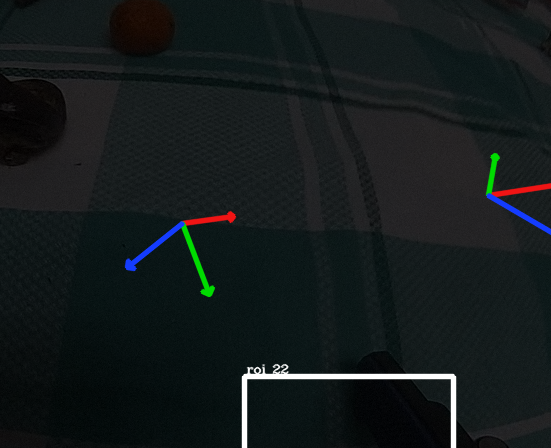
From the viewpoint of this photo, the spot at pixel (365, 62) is 9.1 inches away.
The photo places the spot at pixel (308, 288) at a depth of 5.3 inches.
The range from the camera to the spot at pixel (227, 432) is 4.1 inches.
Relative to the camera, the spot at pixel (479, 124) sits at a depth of 8.9 inches.
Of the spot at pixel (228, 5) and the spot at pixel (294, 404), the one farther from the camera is the spot at pixel (228, 5).
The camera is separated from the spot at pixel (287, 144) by 6.8 inches.
